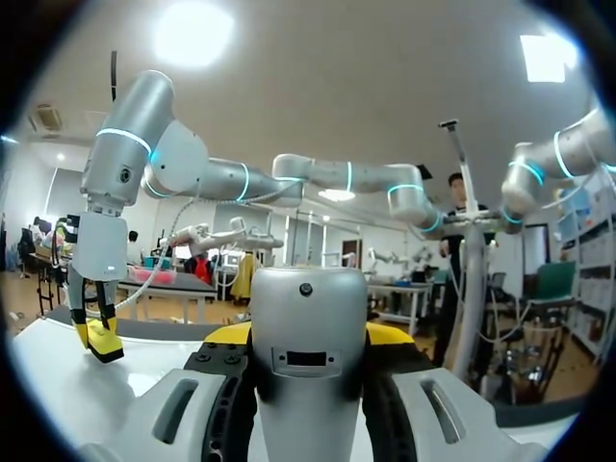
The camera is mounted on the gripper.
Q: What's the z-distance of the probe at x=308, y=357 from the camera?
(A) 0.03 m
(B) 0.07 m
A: B
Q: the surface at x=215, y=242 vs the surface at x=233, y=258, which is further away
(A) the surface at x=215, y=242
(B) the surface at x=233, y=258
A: B
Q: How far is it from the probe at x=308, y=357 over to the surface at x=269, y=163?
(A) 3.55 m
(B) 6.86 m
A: A
